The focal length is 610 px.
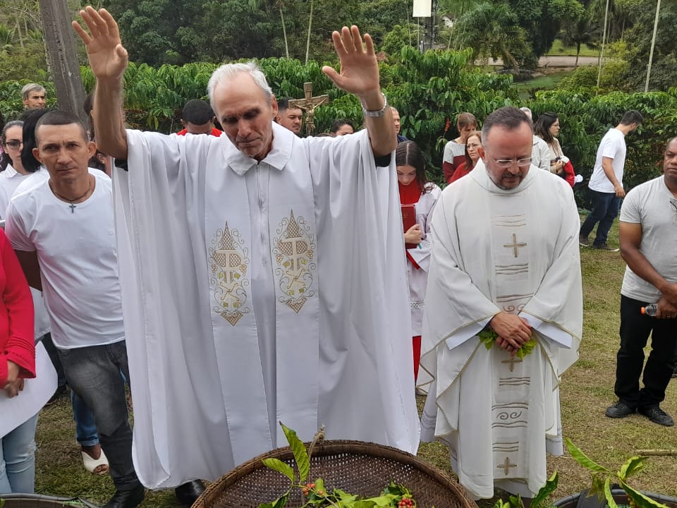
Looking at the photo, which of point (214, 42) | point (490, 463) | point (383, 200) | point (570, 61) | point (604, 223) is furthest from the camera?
point (570, 61)

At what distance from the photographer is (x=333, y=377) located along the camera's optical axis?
285 cm

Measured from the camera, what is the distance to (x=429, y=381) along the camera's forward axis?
3.41 metres

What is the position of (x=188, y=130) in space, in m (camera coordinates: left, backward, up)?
(1.41, -5.72, 1.17)

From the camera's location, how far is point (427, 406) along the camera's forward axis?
3441 millimetres

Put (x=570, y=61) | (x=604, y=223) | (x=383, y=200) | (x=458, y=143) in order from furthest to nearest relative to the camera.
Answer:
1. (x=570, y=61)
2. (x=604, y=223)
3. (x=458, y=143)
4. (x=383, y=200)

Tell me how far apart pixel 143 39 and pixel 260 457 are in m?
38.2

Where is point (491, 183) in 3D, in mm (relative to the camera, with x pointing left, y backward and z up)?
(-790, -3110, 361)

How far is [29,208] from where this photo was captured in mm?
2938

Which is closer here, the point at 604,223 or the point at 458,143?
the point at 458,143

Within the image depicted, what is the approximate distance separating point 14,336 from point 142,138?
1047 mm

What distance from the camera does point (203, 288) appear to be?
2820 millimetres

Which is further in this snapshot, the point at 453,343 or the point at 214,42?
the point at 214,42

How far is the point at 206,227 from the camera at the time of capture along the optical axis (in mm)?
2728

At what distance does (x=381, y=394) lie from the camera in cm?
278

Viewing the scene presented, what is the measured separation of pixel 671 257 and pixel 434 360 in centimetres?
199

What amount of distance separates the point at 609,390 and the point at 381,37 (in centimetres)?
3693

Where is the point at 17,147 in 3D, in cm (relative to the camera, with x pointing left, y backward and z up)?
(230, -436, 76)

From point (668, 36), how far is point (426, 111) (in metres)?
27.9

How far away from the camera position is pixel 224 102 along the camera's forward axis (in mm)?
2487

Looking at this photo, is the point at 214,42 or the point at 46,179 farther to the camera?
the point at 214,42

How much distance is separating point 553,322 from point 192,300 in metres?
1.76

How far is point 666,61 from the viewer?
30486 mm
